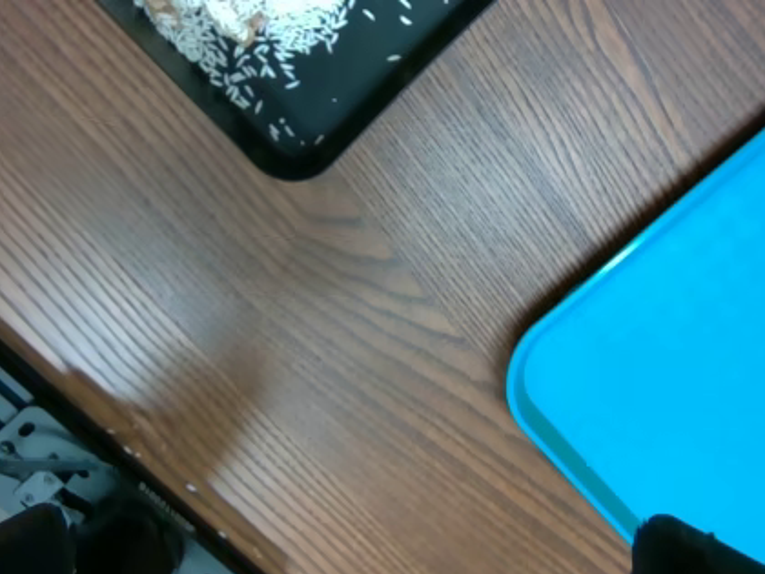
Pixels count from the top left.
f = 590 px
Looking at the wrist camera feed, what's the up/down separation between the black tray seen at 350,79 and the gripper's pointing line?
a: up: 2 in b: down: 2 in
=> a
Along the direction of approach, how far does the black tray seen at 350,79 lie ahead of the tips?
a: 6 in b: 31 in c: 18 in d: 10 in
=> d
